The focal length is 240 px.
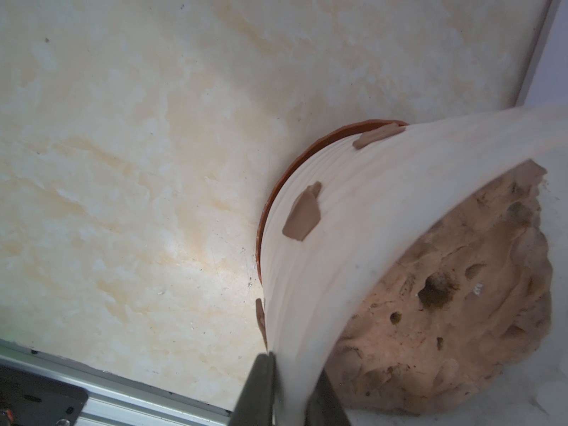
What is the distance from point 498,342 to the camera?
15.2cm

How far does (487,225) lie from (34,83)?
0.304 metres

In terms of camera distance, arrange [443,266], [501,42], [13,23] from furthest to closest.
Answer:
1. [501,42]
2. [13,23]
3. [443,266]

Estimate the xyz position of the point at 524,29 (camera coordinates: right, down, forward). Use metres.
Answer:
(0.211, -0.152, 0.221)

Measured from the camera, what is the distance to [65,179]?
0.190m

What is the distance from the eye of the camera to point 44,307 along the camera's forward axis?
8.51 inches

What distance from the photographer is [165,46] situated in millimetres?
178

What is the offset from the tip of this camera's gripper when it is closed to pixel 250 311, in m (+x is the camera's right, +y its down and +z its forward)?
(-0.034, 0.047, 0.162)

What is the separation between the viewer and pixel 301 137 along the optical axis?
0.213 m

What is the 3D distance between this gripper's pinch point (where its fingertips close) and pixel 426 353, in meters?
0.109

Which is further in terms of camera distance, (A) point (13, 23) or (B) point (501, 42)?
(B) point (501, 42)

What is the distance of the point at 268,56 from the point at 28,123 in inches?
7.30

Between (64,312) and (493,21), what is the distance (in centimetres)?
46.0

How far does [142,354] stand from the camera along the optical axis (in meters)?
0.249

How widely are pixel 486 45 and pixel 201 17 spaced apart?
0.241 metres

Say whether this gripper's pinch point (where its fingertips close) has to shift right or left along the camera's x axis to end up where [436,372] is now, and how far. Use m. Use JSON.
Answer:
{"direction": "right", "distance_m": 0.099}

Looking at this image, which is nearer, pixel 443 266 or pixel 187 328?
pixel 443 266

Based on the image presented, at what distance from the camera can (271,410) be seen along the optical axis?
0.064m

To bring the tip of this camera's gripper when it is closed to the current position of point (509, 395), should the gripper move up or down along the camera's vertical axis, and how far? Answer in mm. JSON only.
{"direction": "down", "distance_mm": 58}

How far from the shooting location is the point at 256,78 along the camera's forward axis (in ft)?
0.637

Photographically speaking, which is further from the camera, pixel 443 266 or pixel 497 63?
pixel 497 63

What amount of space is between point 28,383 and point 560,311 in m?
0.456

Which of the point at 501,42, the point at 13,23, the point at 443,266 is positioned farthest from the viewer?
the point at 501,42

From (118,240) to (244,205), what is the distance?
0.383ft

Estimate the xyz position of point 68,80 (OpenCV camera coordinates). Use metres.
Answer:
(-0.156, -0.089, 0.173)

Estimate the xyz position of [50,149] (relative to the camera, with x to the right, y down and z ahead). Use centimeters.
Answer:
(-18.1, -4.6, 18.3)

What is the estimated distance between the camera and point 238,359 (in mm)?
273
